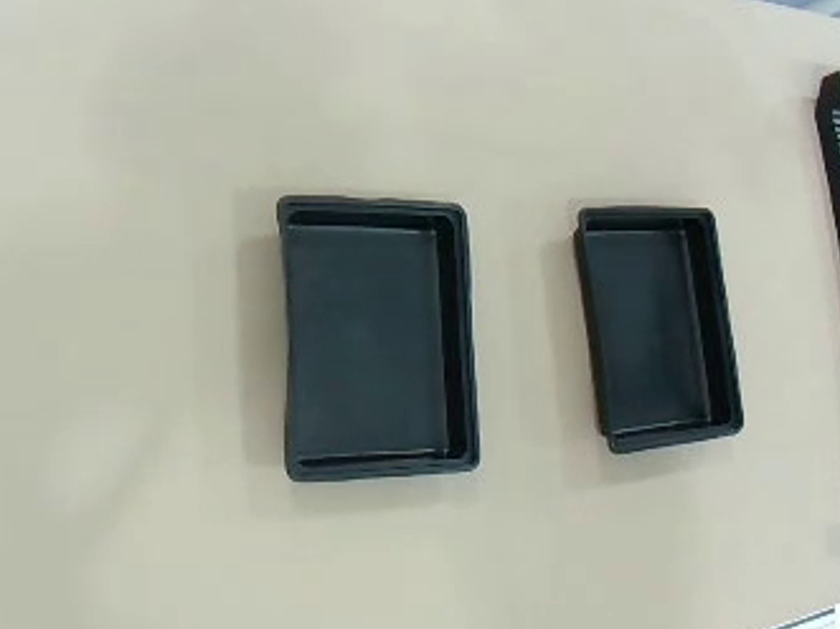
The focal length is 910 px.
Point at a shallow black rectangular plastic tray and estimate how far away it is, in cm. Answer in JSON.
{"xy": [376, 272], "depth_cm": 64.5}
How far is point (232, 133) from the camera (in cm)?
61.5
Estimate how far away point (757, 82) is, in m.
0.78
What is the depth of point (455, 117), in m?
0.67
